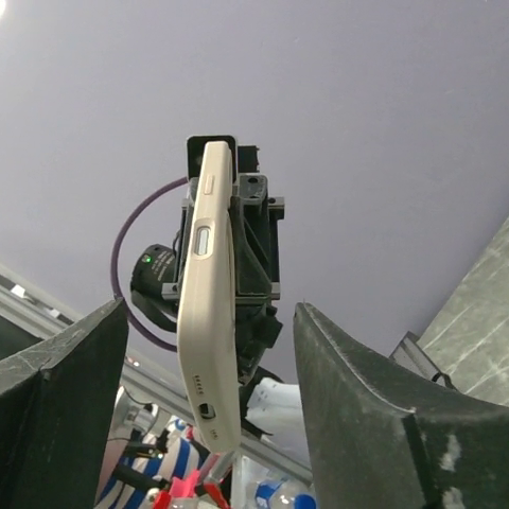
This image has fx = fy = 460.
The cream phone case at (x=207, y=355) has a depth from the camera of 14.7 centimetres.
